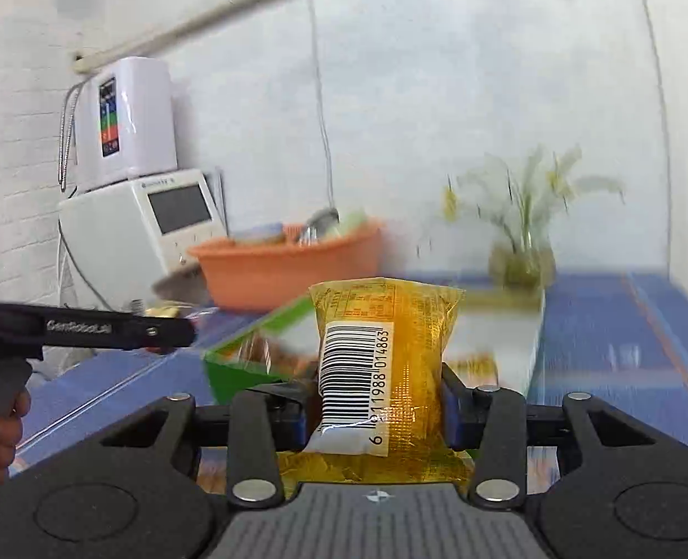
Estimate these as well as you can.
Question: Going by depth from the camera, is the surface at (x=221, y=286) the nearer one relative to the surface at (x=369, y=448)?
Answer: nope

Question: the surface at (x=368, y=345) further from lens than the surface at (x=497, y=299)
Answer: nope

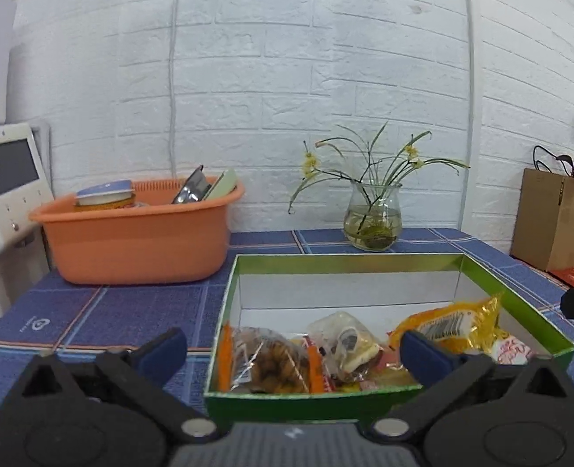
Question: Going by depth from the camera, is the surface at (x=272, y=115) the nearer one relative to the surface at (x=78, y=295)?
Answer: nope

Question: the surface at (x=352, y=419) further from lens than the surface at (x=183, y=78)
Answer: nope

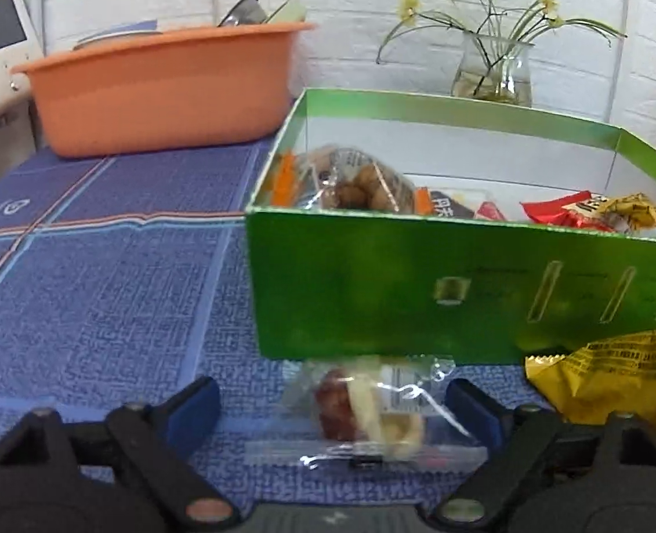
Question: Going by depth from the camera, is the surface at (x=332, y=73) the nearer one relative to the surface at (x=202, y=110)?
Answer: nope

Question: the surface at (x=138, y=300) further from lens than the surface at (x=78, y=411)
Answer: yep

